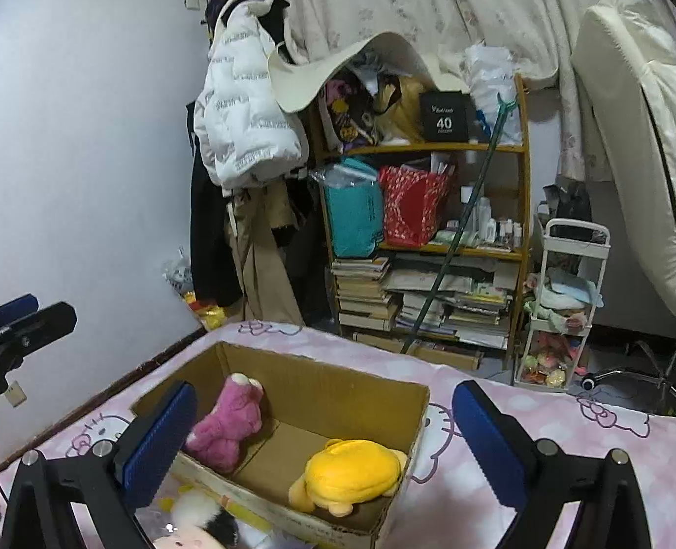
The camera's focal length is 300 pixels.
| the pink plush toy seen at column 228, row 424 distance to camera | 10.3 in |
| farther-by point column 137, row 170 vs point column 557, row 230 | 14.4 in |
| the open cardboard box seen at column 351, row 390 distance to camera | 10.6 in |
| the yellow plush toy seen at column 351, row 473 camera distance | 8.4 in |
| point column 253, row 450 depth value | 11.7 in |
